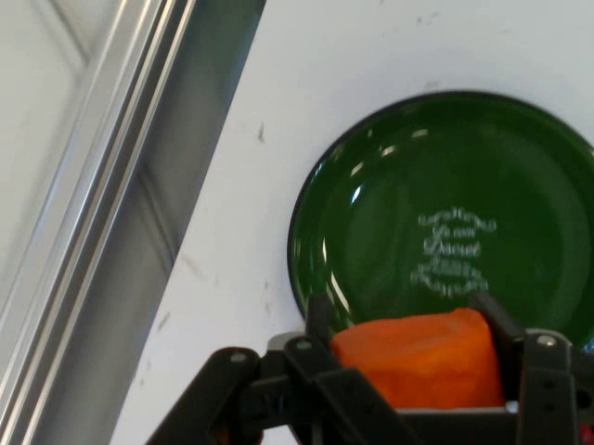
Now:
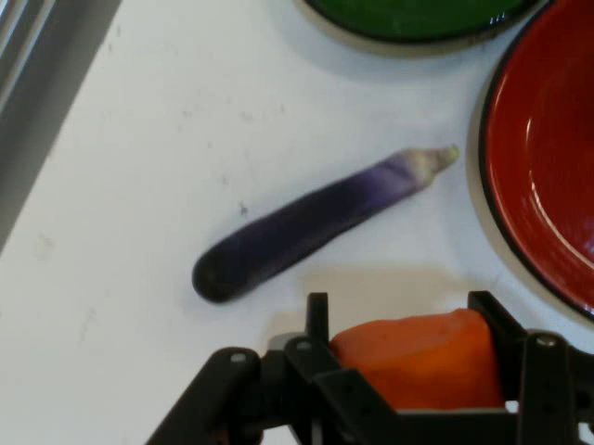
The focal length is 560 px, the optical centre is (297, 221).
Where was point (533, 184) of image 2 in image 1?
out of view
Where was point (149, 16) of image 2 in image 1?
[177, 355]
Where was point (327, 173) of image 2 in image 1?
out of view
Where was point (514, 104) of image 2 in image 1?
out of view
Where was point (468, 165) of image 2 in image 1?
out of view
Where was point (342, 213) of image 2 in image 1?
out of view
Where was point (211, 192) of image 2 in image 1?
out of view
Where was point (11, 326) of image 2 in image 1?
out of view
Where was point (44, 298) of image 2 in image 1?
out of view
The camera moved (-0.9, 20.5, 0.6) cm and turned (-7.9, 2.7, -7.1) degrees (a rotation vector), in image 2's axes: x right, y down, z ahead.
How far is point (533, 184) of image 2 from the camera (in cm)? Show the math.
Match in image 1: out of view, so can't triangulate
Depth ~ 36.1 cm
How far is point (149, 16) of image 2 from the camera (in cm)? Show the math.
Match in image 1: (177, 355)
Lens distortion: small
With the camera's turn undone = (177, 355) rotated by (7.9, -2.7, 7.1) degrees = (141, 260)
Shift in y = 260 - 16 = 244 px
Pixels from centre = 260 - 221 = 39 px
Depth = (focal length * move down - pixels from centre * move ahead) / shift = (560 * 20.5 - 39 * 0.6) / 244 = (11480 - 23.4) / 244 = 11456.6 / 244 = 47.0 cm
